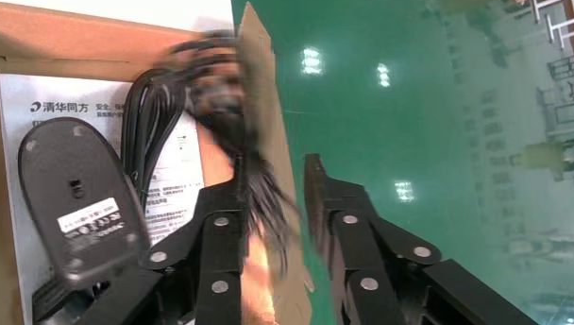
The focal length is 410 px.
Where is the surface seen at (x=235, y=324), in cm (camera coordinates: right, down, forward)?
(-1.0, 3.1, 7.7)

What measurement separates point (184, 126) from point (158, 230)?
90 millimetres

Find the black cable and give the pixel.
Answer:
(153,123)

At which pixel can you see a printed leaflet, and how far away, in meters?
(40, 103), 0.261 meters

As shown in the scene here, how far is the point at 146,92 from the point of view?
30.4 cm

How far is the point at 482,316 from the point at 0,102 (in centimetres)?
27.9

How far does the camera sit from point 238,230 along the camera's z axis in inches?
4.22

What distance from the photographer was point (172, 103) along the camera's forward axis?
31.9 cm

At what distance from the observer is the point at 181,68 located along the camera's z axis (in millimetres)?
326

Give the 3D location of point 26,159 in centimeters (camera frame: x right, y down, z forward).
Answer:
(-15.4, -0.2, 23.1)

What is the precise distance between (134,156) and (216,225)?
207 millimetres

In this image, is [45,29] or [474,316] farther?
[45,29]

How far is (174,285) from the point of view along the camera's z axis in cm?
9.4

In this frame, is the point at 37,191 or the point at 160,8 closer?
the point at 37,191

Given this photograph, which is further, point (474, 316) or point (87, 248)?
point (87, 248)

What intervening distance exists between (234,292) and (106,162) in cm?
21.2

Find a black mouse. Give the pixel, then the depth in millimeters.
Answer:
(78, 201), 246 millimeters

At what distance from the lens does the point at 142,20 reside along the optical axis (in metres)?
0.335

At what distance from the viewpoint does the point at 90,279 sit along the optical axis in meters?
0.241

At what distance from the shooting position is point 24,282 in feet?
0.784
